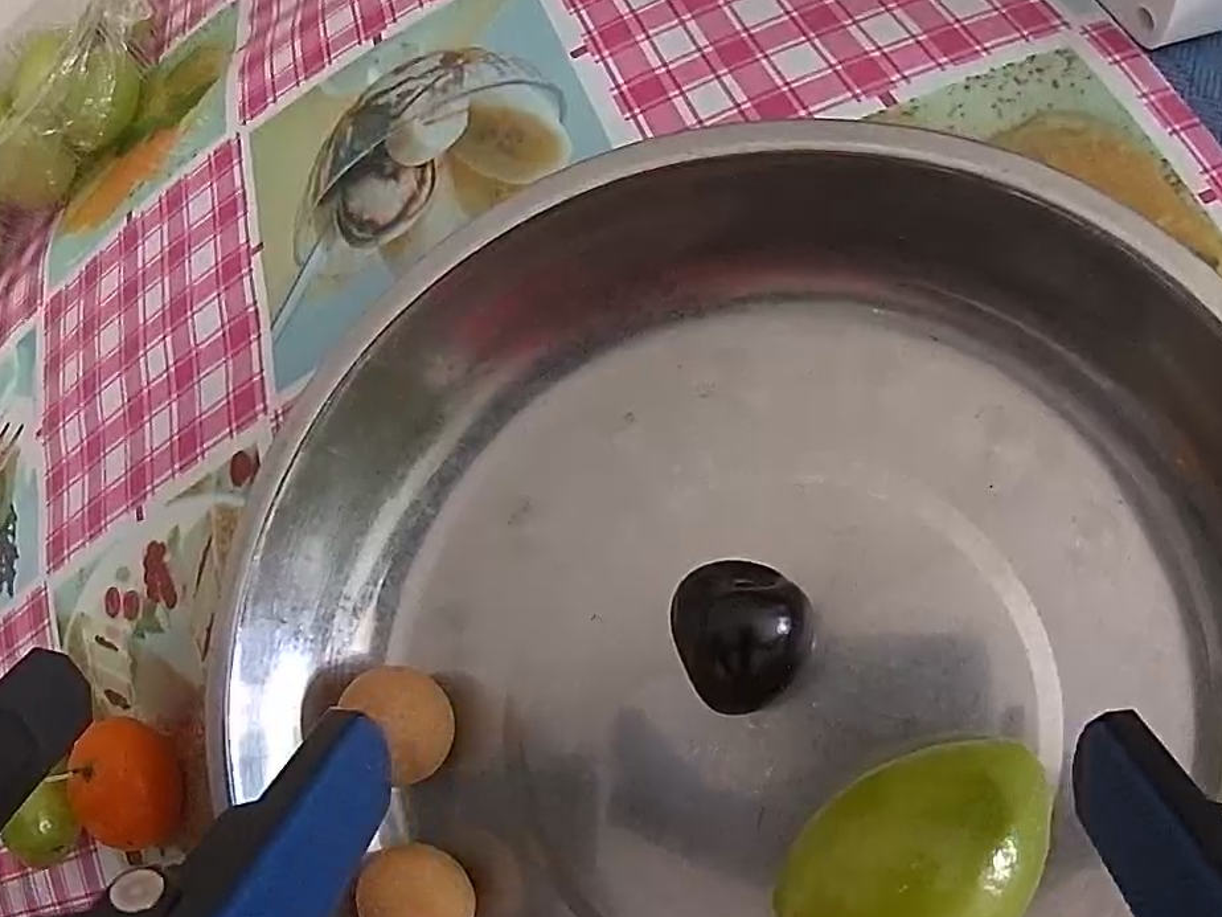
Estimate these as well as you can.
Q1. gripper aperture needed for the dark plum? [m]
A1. 0.025 metres

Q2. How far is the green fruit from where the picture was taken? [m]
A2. 0.112 metres

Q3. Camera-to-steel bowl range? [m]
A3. 0.142 metres

